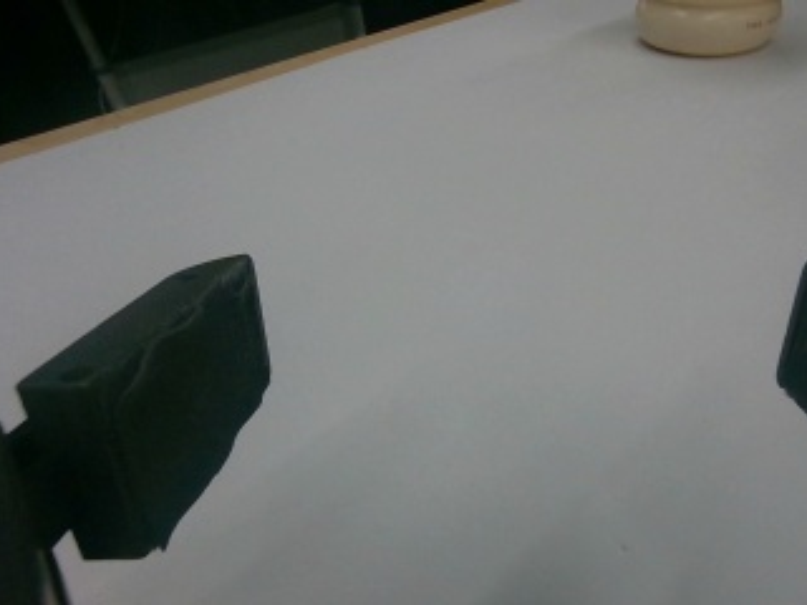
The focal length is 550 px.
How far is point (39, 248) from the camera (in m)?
0.25
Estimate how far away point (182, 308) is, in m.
0.07
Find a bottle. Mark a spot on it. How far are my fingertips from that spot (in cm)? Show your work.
Where the fingertips would meet: at (533, 312), depth ≈ 11.2 cm
Bottle: at (702, 28), depth ≈ 37.9 cm
Forward = object depth − fingertip depth = 37.9 − 11.2 = 26.7 cm
Right of the fingertips ≈ 14.2 cm
Down from the fingertips ≈ -19.3 cm
Total distance = √(forward² + right² + down²) = √(26.7² + 14.2² + (-19.3)²) = 35.9 cm
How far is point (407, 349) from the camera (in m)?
0.19
